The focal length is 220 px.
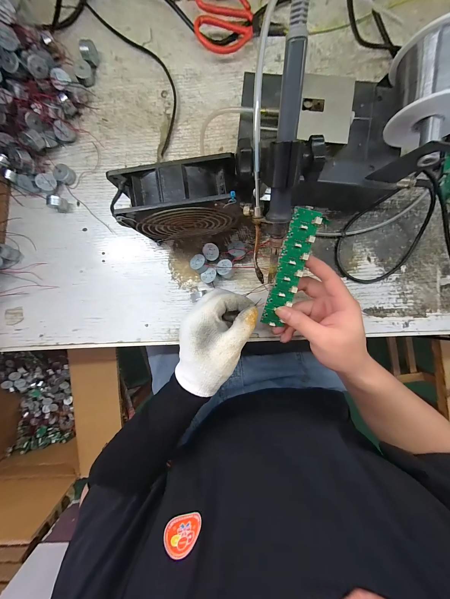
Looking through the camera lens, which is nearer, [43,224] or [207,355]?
[207,355]

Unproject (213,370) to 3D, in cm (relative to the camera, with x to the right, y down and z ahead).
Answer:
(-1.2, 7.6, 23.6)

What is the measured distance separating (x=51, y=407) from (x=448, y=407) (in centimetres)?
113.2

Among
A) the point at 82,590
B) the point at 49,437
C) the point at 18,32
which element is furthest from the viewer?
the point at 49,437

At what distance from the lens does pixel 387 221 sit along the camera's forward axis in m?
0.309

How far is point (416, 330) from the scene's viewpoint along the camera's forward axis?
0.311 meters

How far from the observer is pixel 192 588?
176 millimetres

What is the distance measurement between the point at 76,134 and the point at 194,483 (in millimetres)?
498

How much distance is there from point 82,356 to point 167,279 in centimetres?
34.7

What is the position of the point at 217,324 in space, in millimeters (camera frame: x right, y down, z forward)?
(-8, 28, 247)

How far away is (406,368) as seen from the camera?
0.889 m

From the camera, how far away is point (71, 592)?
19.4 centimetres

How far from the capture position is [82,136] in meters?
0.314

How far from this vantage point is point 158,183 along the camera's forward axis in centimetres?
20.1

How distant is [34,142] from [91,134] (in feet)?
0.231

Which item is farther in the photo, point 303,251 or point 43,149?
point 43,149

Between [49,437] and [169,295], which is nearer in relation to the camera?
[169,295]

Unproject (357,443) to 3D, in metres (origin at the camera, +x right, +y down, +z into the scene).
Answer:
(0.209, 0.227, 0.345)

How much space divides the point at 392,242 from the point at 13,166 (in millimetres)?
533

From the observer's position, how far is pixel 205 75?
310 mm

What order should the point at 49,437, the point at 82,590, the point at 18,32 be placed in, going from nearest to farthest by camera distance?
1. the point at 82,590
2. the point at 18,32
3. the point at 49,437

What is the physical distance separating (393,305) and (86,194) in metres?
0.472

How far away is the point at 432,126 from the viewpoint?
0.638 feet
